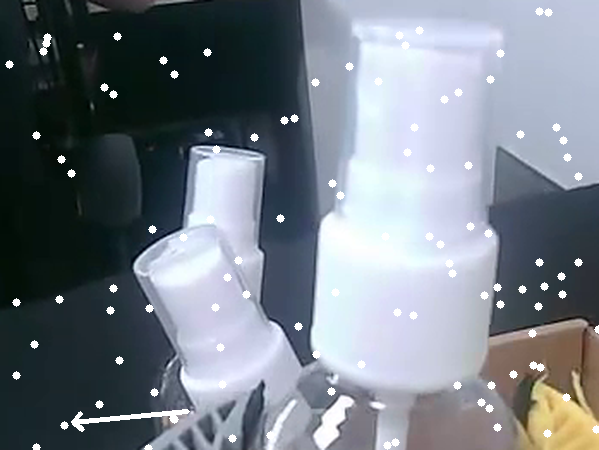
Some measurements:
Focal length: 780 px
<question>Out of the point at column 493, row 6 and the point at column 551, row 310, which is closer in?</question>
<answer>the point at column 551, row 310</answer>
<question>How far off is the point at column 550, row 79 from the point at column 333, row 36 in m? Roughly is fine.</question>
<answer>0.57 m</answer>
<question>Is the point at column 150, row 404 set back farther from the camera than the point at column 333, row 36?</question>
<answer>no</answer>
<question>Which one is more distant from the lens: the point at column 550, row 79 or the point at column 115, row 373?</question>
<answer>the point at column 550, row 79</answer>
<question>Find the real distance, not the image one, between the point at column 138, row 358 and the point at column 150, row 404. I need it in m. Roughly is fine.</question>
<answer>0.04 m</answer>
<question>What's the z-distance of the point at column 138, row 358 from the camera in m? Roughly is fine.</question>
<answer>0.39 m</answer>
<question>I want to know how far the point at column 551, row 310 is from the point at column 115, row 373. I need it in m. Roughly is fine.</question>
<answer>0.22 m</answer>
